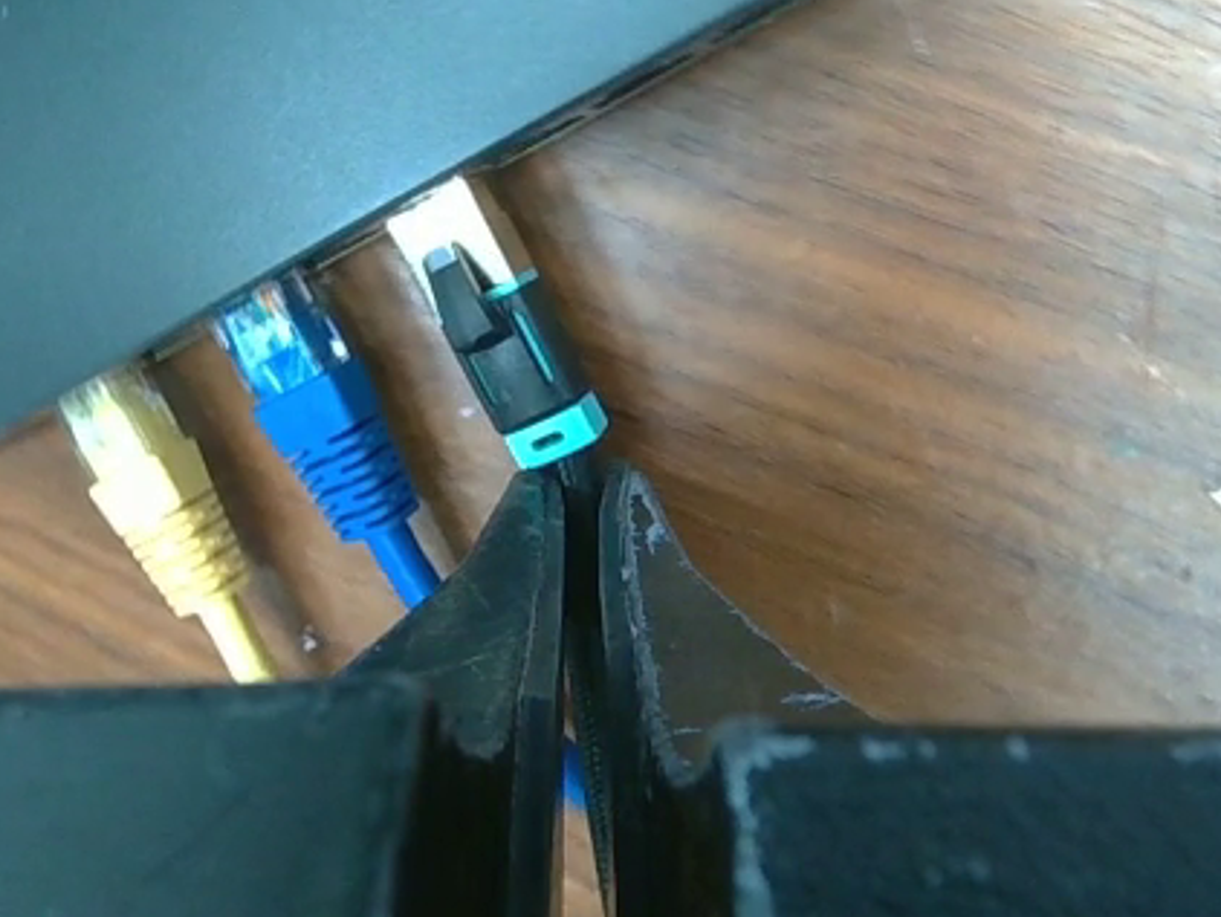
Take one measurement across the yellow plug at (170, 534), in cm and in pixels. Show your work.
Actual size ≈ 1.3 cm
Edges: (135, 552), (221, 510)
Size in the image = √((221 − 135)² + (552 − 510)²) = 96 px
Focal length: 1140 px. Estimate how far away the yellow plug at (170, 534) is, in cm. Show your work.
Depth = focal length × actual size / size in the image = 1140 × 1.3 / 96 = 15.4 cm
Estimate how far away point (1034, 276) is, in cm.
13.2
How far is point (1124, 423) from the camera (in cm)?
13.3
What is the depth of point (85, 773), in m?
0.03
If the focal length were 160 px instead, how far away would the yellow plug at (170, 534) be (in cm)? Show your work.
Depth = focal length × actual size / size in the image = 160 × 1.3 / 96 = 2.2 cm
